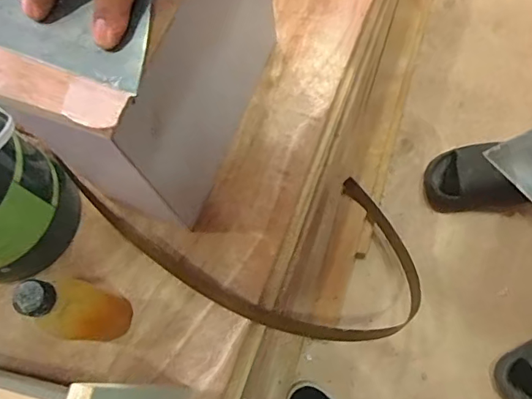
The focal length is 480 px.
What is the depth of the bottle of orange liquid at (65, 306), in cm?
49.1
